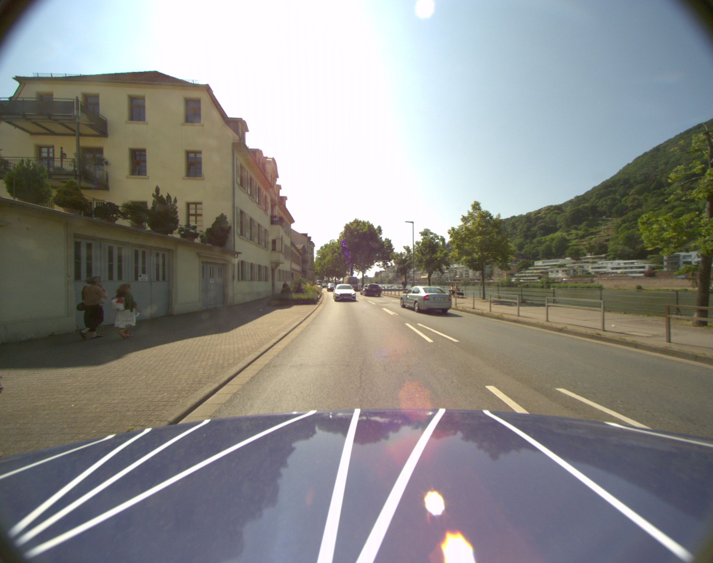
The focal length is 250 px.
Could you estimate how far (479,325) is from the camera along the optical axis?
1117 centimetres

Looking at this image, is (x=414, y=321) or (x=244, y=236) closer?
(x=414, y=321)

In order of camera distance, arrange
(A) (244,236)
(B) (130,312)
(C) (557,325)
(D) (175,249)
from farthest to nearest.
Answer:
1. (A) (244,236)
2. (D) (175,249)
3. (C) (557,325)
4. (B) (130,312)

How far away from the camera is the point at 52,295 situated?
24.5 ft

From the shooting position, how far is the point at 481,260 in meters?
19.1

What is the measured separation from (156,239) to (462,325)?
539 inches

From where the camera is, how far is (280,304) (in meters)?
17.5

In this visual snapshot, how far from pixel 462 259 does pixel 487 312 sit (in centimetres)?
700

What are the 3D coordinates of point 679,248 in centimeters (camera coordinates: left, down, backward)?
(-1015, -111, -789)

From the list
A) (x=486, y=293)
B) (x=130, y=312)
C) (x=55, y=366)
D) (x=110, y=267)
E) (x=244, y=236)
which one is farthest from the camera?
(x=486, y=293)

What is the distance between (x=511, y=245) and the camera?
18159 mm

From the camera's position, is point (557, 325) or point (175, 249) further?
point (175, 249)

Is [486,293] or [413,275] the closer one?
[486,293]

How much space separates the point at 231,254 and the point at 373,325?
1106 centimetres

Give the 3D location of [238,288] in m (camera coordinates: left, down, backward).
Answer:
(8.56, 0.28, -17.98)

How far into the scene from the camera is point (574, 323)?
1047cm

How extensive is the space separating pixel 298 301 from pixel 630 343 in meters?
16.0

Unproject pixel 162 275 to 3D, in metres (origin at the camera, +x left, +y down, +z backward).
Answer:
(9.24, -0.41, -11.82)

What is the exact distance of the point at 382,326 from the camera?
10230mm

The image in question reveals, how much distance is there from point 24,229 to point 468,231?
21.4 m

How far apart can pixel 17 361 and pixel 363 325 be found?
28.9ft

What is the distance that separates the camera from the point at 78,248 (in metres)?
8.33

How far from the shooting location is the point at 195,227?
45.5 feet
